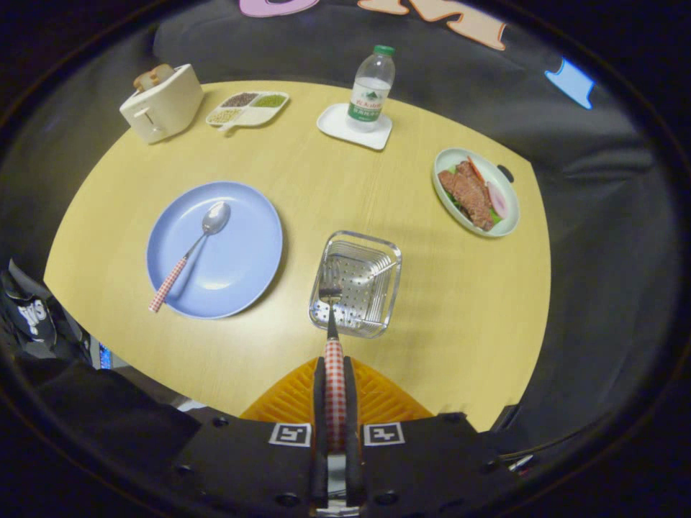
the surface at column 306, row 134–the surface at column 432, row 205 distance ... 279 mm
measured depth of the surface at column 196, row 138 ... 349 mm
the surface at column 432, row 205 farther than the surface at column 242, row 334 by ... 108 mm
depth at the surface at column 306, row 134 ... 386 mm
